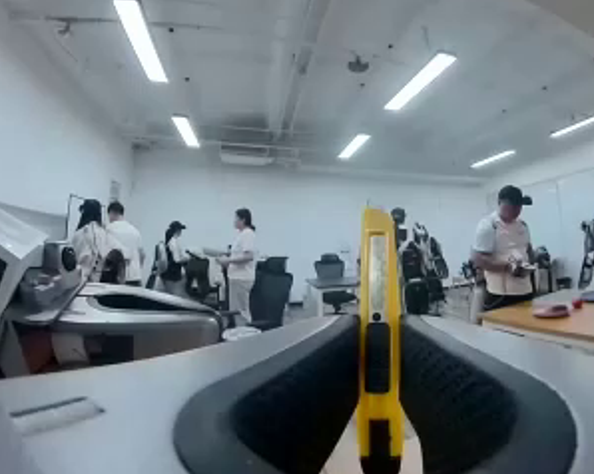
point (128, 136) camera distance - 17.4 feet
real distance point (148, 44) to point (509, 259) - 11.2 feet
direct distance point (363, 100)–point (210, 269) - 13.1 feet
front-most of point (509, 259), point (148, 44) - point (509, 259)
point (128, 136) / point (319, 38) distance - 13.7 feet
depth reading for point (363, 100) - 14.7 feet
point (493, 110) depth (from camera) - 14.5 feet
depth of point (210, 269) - 18.6 feet
